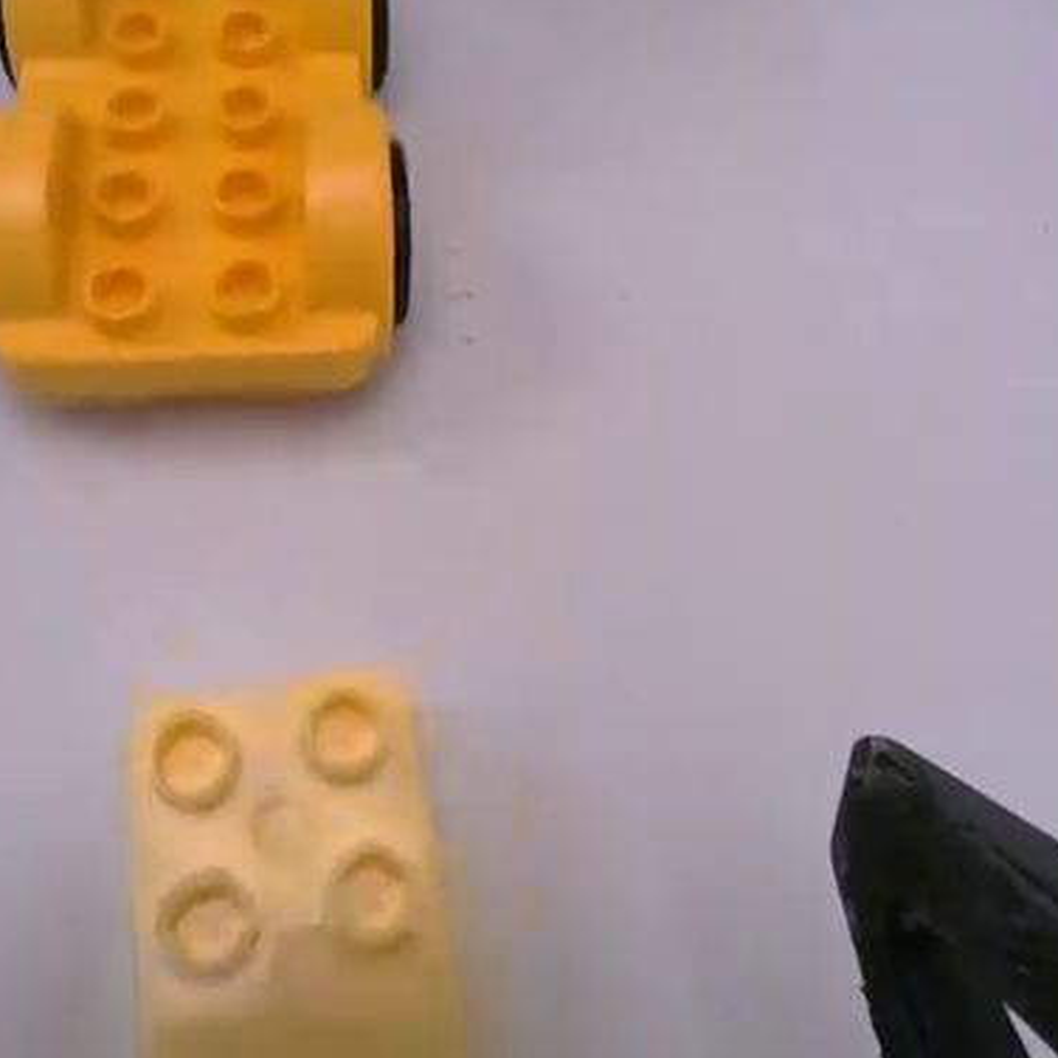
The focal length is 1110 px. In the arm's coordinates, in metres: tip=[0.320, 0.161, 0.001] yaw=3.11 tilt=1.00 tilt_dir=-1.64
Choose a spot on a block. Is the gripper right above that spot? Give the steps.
Block: at (291, 884)
Going straight down, the gripper lands at: (377, 850)
Gap right in the picture ~ -0.009 m
Gap up in the picture ~ -0.003 m
Picture right, in the arm's axes = (cos(yaw), sin(yaw)) = (cos(3.11), sin(3.11)) = (-1.000, 0.032)
Picture up, in the arm's axes = (-sin(yaw), cos(yaw)) = (-0.032, -1.000)
Move = gap right * picture right + gap up * picture up = -0.009 * (-1.000, 0.032) + (-0.003) * (-0.032, -1.000) = (0.009, 0.003) m
Goal = tip + move = (0.320, 0.161) + (0.009, 0.003) = (0.329, 0.164) m
Length of the move = sqrt(0.009**2 + 0.003**2) = 0.009 m
Lined up (within 0.02 m)? 0.009 < 0.02, so yes
